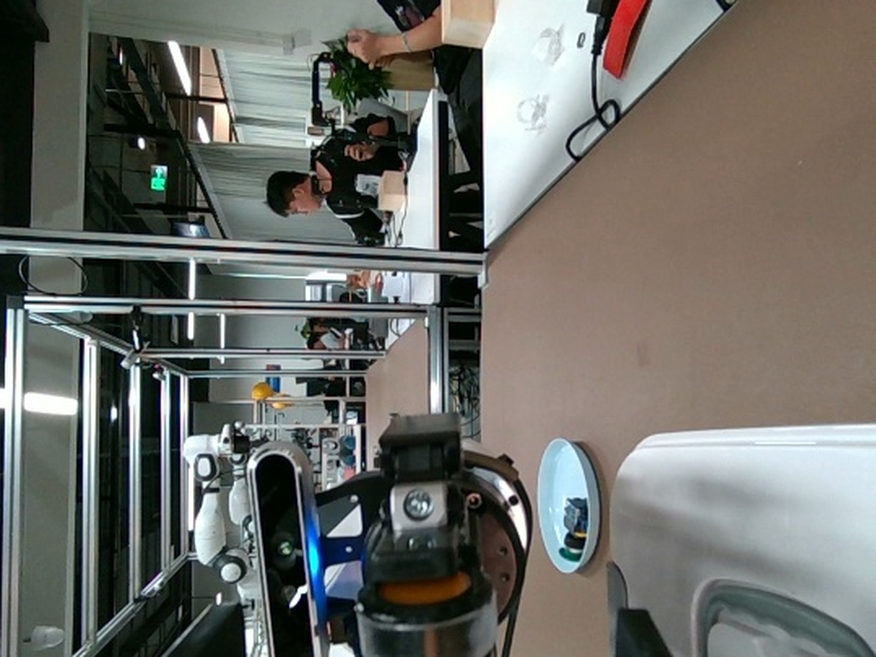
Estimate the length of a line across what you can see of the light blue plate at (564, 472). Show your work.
Real size ≈ 17.1 cm
Opposite edges: (569, 443), (569, 571)
Size in the image = 571 - 443 = 128 px
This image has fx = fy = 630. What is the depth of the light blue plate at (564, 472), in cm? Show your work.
Distance from the camera = focal length * real size / size in the image = 630 * 17.1 / 128 = 84.2 cm
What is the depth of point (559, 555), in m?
0.870
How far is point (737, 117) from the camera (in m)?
0.547
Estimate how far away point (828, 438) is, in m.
0.252
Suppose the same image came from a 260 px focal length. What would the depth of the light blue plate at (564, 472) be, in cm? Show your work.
Distance from the camera = focal length * real size / size in the image = 260 * 17.1 / 128 = 34.7 cm
